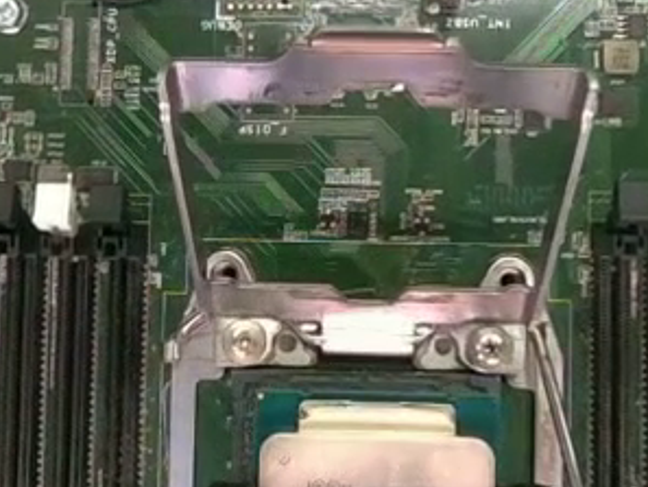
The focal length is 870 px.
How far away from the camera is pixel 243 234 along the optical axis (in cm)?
17.2

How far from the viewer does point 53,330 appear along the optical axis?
17.1cm

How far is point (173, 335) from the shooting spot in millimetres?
171

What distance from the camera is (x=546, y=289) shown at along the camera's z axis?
16.8 centimetres

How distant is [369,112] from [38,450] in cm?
9.3

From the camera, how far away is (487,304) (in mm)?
167

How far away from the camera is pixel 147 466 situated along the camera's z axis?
0.172 meters

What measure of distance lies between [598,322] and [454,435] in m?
0.036

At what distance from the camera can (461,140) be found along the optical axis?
0.170 m

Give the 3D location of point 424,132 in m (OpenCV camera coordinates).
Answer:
(0.020, -0.022, 0.171)

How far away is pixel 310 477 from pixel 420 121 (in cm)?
7.1

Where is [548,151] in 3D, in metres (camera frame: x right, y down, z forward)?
(0.044, -0.018, 0.170)

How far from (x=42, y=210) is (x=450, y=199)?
0.077 metres

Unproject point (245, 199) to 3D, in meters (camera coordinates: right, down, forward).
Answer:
(-0.016, -0.009, 0.172)

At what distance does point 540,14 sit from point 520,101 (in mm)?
18

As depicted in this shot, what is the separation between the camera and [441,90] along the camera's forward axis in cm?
17.0

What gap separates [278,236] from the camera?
0.172 metres

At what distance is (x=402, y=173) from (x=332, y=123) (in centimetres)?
1.7
